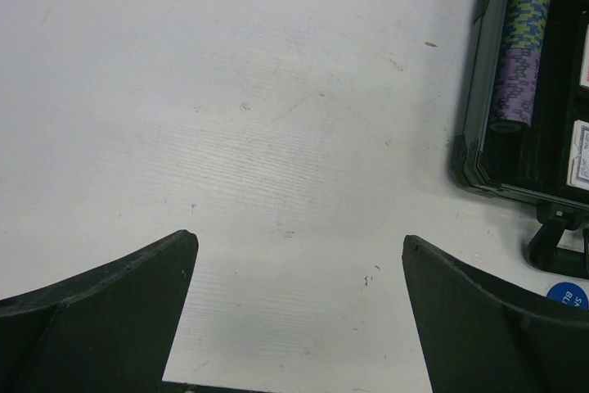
Robot self-check: advance 100 millimetres in gripper direction; still short of the black case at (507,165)? Answer in JSON.
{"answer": true}
Relative to the gripper, how far over to the left or right is the blue disc? (in mm) Roughly is fine. Answer in JSON. Count right as positive.
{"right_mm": 265}
Is the black case on the gripper's right or left side? Answer in JSON.
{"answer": "right"}
